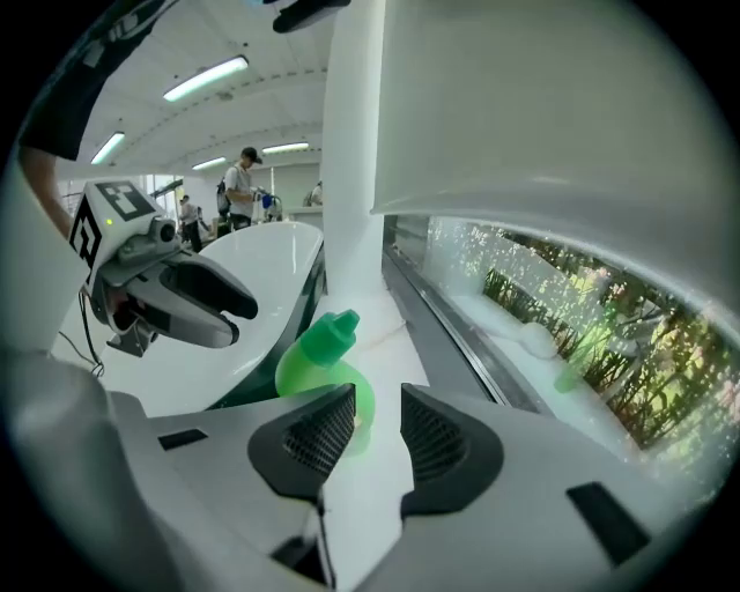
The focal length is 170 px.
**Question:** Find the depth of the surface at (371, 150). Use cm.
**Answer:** 46.9 cm

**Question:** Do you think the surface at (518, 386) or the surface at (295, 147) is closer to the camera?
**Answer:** the surface at (518, 386)

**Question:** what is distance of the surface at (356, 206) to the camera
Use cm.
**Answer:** 54.8 cm

